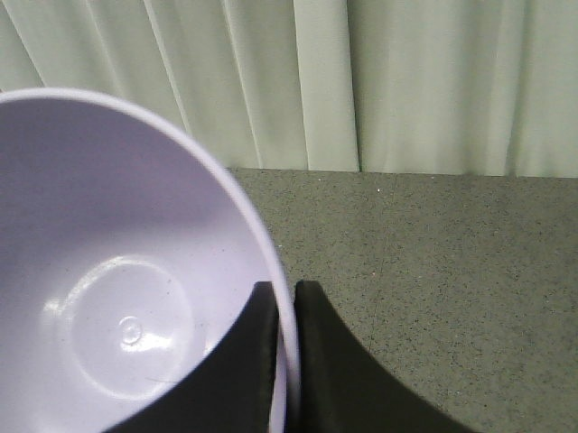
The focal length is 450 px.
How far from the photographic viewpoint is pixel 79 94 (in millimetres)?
117

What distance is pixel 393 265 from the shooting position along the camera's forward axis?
0.607 metres

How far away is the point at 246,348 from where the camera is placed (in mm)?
83

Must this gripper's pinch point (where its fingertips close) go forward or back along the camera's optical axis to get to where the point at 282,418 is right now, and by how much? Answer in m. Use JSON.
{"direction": "back", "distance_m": 0.018}

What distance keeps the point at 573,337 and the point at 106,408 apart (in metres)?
0.501

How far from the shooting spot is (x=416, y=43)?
64.4 cm

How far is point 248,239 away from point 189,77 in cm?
68.3

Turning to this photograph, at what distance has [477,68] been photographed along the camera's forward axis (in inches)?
25.22

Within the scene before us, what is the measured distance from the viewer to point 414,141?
0.739 m

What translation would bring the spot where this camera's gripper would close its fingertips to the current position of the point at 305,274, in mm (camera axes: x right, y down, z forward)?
(24, 71, 499)

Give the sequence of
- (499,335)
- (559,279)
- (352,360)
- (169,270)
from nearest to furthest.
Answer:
(352,360), (169,270), (499,335), (559,279)

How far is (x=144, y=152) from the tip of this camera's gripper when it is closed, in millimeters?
66

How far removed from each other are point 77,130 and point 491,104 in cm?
66.1

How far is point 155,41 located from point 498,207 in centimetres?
60.1

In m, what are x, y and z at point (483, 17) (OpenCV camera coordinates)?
(0.260, -0.248, 0.598)

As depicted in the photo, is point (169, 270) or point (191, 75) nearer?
point (169, 270)

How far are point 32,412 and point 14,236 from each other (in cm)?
6.1

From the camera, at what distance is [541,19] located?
0.585 m

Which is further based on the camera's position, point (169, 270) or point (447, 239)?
point (447, 239)

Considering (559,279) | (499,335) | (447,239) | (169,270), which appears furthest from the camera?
(447,239)

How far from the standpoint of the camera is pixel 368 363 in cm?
7.9

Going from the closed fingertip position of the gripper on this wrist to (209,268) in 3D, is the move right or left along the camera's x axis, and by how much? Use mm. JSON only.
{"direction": "left", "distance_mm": 28}

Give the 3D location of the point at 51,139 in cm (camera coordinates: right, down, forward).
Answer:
(-7.0, -1.9, 13.3)

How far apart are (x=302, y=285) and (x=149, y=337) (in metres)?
0.081

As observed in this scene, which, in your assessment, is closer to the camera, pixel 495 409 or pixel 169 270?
pixel 169 270

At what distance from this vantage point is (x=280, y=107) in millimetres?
764

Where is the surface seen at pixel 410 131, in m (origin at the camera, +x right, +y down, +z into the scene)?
(0.200, -0.117, 0.731)
